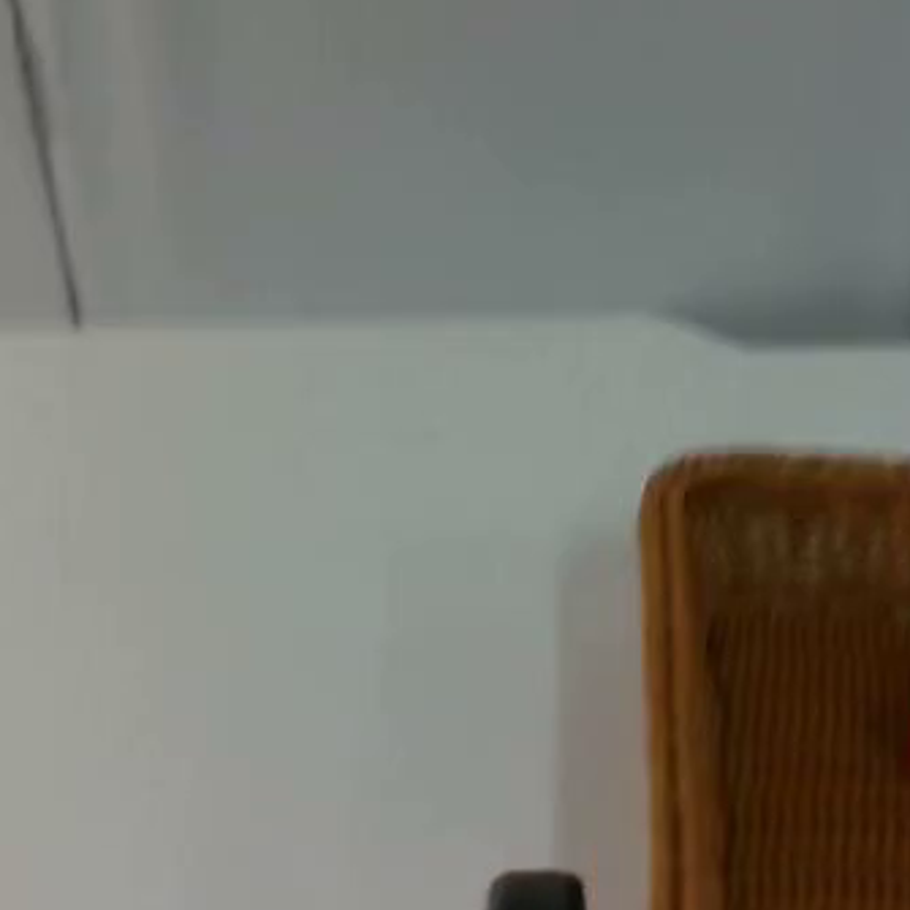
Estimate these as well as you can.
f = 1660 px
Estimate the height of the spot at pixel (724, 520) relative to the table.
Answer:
Approx. 4.4 cm.
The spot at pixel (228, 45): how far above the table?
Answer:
Approx. 13.2 cm.
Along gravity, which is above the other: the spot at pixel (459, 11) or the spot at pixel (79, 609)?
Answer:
The spot at pixel (459, 11).
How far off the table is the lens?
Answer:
Approx. 44.6 cm.
